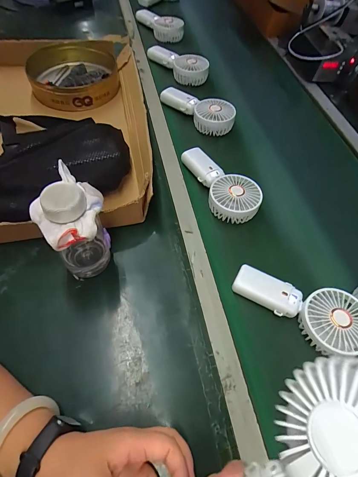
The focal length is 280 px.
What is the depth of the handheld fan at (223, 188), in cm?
51.9
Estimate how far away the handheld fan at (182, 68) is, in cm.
74.1
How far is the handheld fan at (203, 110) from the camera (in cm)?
62.5
